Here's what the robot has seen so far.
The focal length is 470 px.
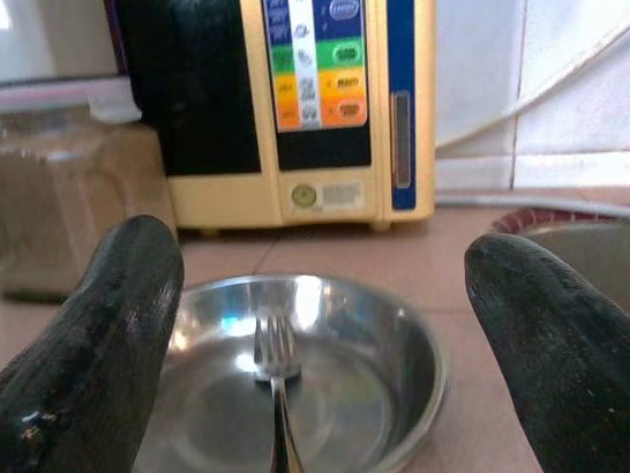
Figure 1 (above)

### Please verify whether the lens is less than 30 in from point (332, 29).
Yep

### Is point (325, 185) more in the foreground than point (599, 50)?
Yep

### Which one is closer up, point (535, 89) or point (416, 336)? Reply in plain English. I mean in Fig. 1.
Should be point (416, 336).

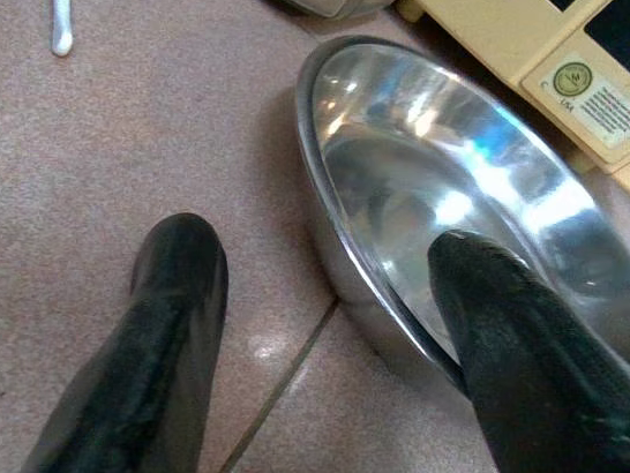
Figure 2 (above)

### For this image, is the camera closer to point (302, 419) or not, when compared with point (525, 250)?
Yep

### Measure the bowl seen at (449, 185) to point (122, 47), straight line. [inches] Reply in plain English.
approx 5.6 in

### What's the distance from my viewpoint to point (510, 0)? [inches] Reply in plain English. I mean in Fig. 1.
Estimated at 18.0 in.

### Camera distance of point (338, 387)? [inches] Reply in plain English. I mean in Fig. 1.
Estimated at 8.9 in.

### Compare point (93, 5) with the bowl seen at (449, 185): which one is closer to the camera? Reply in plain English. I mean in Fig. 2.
It looks like point (93, 5) is nearer.

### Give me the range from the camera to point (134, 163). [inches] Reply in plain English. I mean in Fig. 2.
Close to 4.9 in.

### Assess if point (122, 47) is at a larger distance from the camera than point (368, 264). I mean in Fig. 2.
Yep

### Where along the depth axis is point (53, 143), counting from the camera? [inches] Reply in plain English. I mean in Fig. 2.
The depth is 4.5 in.

